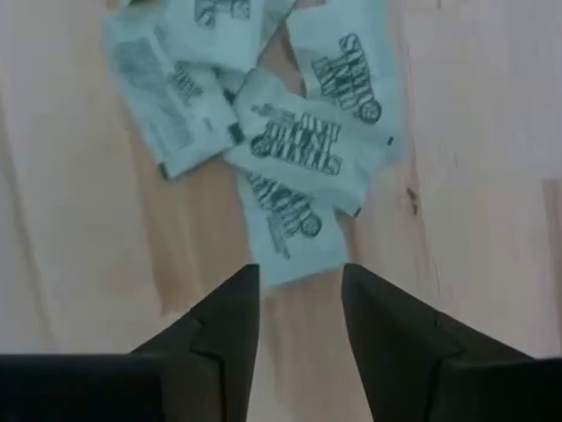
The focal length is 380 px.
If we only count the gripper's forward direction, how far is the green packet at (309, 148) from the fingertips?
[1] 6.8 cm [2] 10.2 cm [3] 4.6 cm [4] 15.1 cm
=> 3
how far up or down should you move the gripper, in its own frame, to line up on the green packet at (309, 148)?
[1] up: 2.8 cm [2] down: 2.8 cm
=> 1
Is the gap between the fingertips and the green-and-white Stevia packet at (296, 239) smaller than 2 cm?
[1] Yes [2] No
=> 2
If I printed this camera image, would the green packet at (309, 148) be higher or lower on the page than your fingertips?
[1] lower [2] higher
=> 2
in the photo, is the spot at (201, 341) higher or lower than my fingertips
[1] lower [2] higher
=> 1
